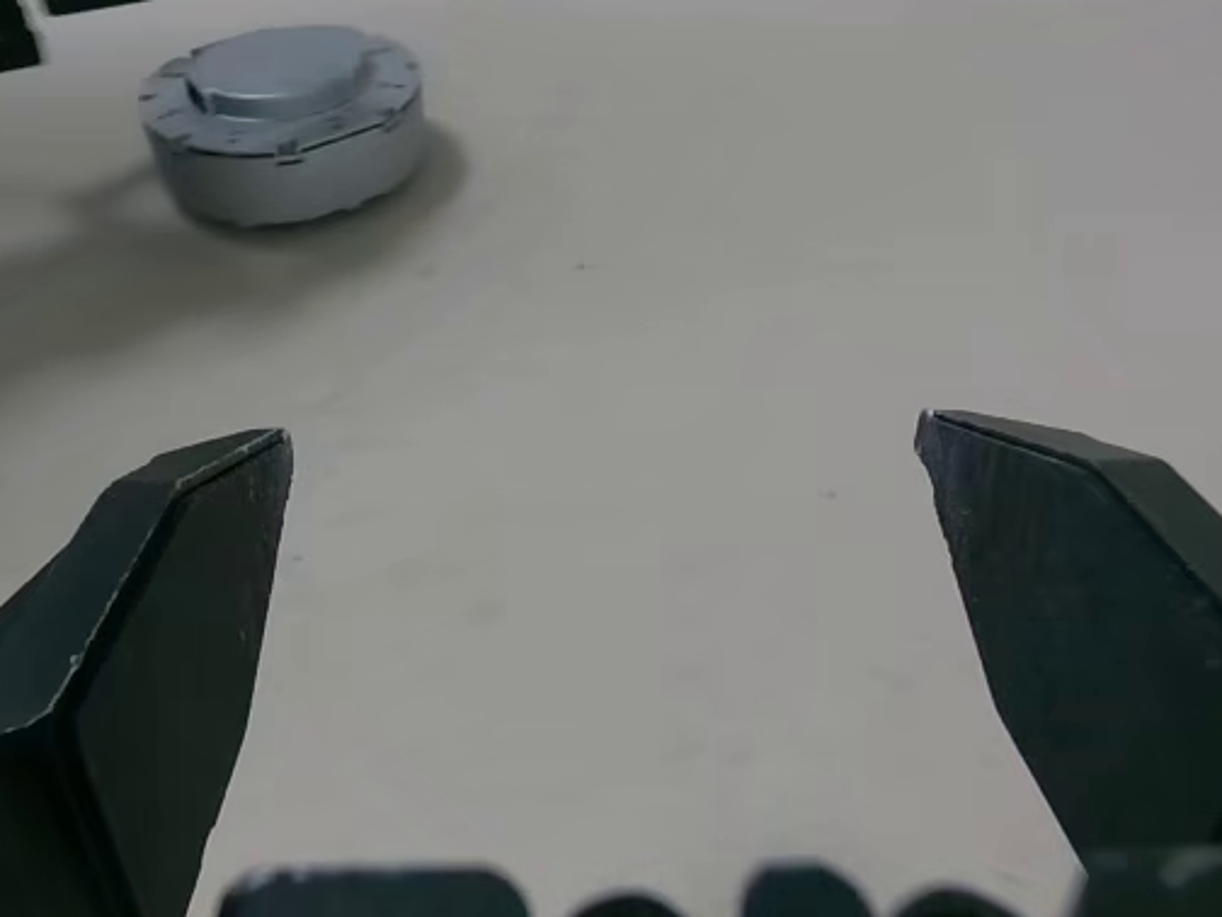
Operator: Tell me the distance between the camera and the motor housing at column 287, row 122.
Robot: about 0.287 meters
Operator: The motor housing at column 287, row 122: how wide?
Robot: about 0.085 meters
